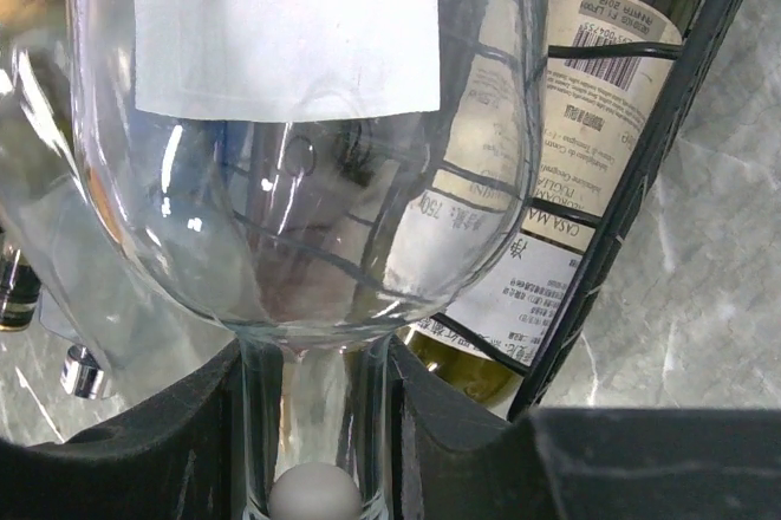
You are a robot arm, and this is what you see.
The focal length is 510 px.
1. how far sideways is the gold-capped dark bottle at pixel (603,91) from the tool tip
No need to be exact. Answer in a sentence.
Measured sideways from the fingers, the position of the gold-capped dark bottle at pixel (603,91) is 9 cm right.
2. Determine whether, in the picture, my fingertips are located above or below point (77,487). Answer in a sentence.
In the picture, the fingertips are above point (77,487).
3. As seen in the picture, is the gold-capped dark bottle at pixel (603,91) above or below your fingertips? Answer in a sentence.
The gold-capped dark bottle at pixel (603,91) appears above the fingertips in the picture.
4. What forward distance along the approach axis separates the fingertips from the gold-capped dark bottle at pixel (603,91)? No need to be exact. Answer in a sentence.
Looking down the gripper's axis, the fingertips are behind the gold-capped dark bottle at pixel (603,91) by 7 cm.
